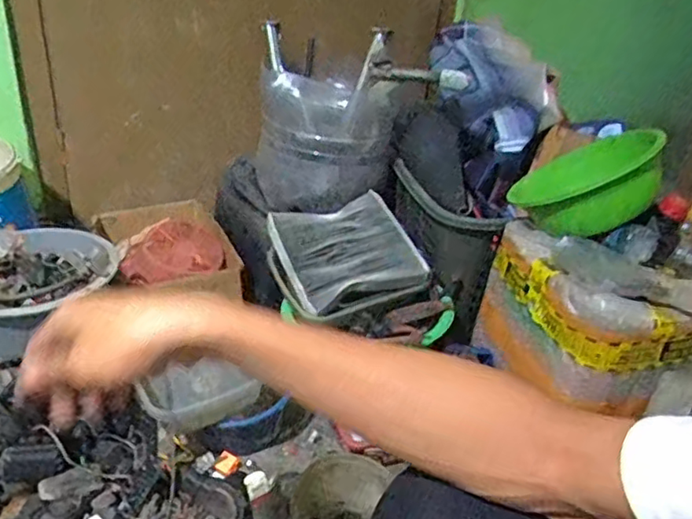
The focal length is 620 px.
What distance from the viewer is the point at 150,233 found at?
1.152 metres

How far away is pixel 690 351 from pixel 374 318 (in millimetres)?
445

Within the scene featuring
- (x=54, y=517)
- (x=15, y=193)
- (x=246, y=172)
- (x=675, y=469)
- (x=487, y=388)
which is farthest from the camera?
(x=246, y=172)

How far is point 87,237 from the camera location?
0.965 metres

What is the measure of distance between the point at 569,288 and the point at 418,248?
0.295 meters

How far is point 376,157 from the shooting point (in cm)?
112.4

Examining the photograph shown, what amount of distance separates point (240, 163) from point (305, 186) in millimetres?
201

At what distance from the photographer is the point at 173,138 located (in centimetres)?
119.4

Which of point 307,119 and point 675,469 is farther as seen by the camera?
point 307,119

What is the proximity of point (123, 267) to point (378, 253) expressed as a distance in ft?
1.609

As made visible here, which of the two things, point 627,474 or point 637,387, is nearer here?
point 627,474

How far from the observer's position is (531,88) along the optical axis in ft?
3.786

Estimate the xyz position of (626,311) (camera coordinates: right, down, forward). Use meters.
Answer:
(0.348, 0.065, 0.769)

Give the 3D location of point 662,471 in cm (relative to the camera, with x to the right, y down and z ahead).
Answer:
(15.2, 10.2, 29.8)

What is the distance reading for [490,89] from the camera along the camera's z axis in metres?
1.154

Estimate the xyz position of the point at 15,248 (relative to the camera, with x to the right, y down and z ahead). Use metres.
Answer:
(-0.486, -0.016, 0.911)

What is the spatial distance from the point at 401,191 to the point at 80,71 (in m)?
0.600

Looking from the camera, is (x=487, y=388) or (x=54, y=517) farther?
(x=54, y=517)

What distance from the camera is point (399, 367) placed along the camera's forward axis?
369 mm

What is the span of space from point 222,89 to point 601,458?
0.950m

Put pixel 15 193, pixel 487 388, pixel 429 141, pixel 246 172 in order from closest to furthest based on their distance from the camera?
pixel 487 388, pixel 15 193, pixel 429 141, pixel 246 172

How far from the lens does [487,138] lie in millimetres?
1084

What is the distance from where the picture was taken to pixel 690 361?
84.2 centimetres
